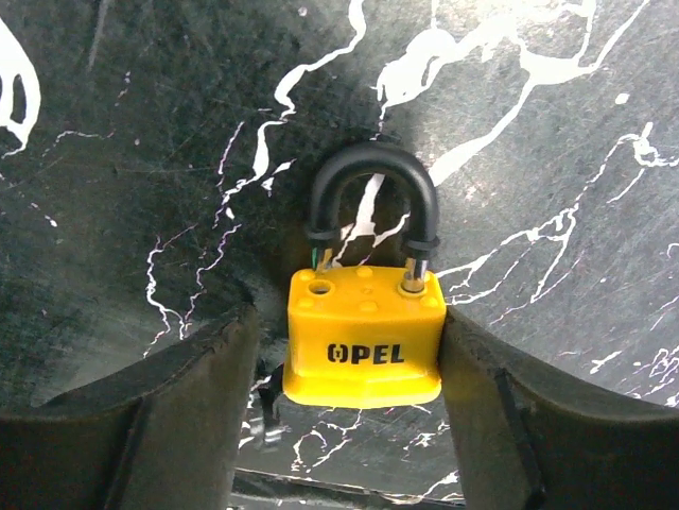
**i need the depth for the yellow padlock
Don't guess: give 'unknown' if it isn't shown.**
0.124 m.

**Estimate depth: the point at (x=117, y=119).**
0.106 m.

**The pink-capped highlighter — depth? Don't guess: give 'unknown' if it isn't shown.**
unknown

